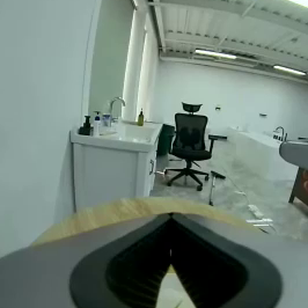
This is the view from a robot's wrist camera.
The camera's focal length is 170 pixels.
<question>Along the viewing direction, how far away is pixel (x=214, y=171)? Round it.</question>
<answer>About 2.68 m.</answer>
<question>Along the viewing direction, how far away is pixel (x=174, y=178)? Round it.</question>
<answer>About 2.17 m.</answer>
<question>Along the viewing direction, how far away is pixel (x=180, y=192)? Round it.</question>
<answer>About 2.03 m.</answer>
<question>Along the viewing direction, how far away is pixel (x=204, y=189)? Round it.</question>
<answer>About 2.15 m.</answer>
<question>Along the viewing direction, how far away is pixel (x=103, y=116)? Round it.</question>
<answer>About 1.31 m.</answer>
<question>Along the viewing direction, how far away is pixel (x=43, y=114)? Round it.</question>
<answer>About 0.72 m.</answer>
